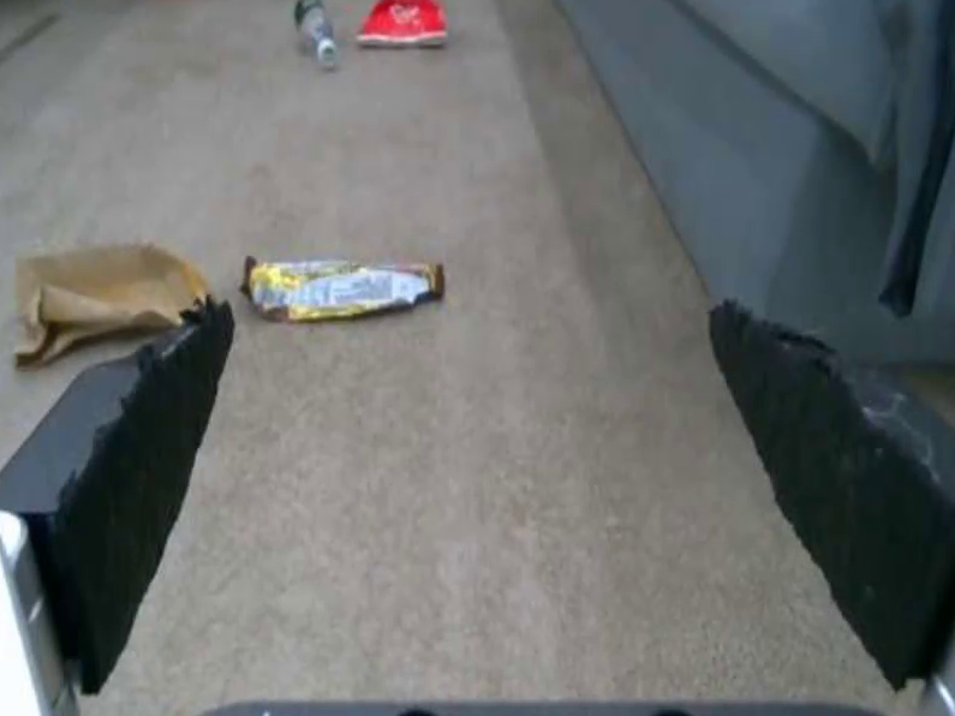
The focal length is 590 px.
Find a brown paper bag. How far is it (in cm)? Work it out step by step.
Pixel: (94, 292)
Edge pixels: (17, 314), (199, 272)
Apparent size = sqrt((199 - 17)**2 + (314 - 272)**2) = 187 px
True size ~ 16.1 cm
Depth = focal length * true size / apparent size = 590 * 16.1 / 187 = 50.8 cm
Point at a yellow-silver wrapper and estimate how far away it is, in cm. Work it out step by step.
Pixel: (342, 288)
Edge pixels: (243, 289), (443, 292)
Apparent size = sqrt((443 - 243)**2 + (292 - 289)**2) = 200 px
True size ~ 20.0 cm
Depth = focal length * true size / apparent size = 590 * 20.0 / 200 = 59.0 cm
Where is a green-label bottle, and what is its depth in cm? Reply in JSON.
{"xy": [314, 27], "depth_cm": 100.4}
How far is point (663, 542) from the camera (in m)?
0.404
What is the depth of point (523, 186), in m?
0.723
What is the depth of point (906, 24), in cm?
32.5
